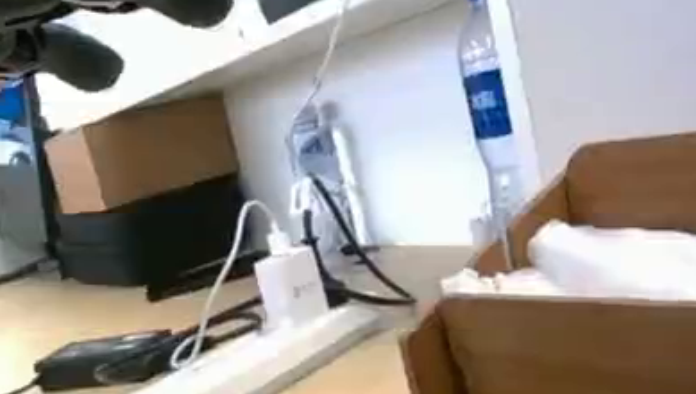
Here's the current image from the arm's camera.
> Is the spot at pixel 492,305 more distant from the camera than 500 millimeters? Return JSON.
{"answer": false}
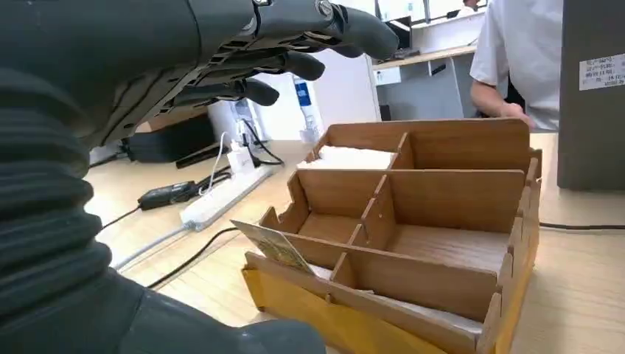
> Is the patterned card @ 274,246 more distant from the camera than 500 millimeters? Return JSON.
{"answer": false}
